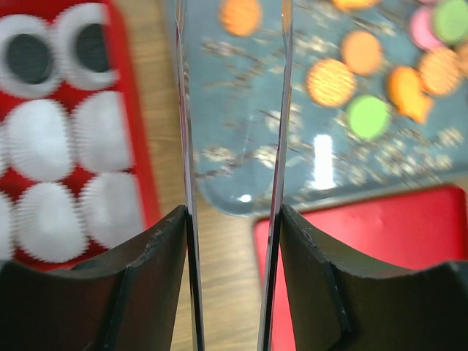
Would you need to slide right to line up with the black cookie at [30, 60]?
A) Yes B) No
B
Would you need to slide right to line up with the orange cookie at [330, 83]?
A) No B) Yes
B
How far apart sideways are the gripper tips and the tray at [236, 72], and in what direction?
0.3cm right.
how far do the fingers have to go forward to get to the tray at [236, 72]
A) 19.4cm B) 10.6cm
A
